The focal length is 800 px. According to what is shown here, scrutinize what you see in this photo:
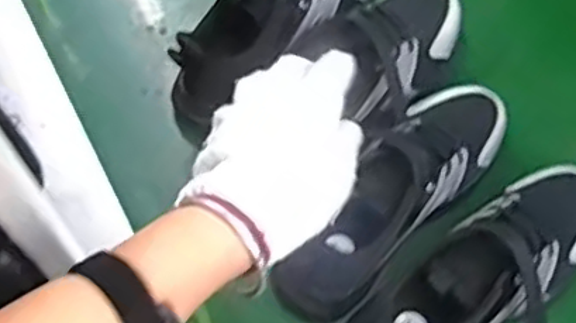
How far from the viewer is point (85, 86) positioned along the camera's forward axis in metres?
0.80

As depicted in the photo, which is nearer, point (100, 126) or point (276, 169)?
point (276, 169)

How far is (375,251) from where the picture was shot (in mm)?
649

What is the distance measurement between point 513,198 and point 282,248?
1.068 ft

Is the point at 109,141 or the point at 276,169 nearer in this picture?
the point at 276,169

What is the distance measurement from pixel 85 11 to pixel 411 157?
405mm

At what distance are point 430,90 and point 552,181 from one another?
145mm

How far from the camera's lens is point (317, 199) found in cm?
44.5

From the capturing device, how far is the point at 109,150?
77.5cm

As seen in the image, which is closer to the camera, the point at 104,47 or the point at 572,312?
the point at 572,312

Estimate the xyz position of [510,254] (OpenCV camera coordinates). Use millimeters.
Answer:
(167, 70, 612)

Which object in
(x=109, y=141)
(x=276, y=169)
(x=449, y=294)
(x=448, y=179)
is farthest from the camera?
(x=109, y=141)

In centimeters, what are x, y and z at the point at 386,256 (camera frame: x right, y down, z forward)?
(8.2, 7.9, 67.2)

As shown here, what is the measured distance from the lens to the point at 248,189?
1.413 ft

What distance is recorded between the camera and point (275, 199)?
0.43 meters

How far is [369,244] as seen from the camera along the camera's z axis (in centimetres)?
64.5

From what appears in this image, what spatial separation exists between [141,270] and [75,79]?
1.545 feet

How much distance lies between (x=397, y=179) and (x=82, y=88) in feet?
1.14

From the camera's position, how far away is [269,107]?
47.7 cm

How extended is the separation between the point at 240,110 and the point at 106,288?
151 mm

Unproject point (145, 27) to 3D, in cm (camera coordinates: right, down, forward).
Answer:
(-14.8, -13.9, 83.4)

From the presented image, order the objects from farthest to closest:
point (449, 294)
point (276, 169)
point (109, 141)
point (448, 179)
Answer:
point (109, 141) → point (448, 179) → point (449, 294) → point (276, 169)

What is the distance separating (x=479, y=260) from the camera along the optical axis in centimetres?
61.1
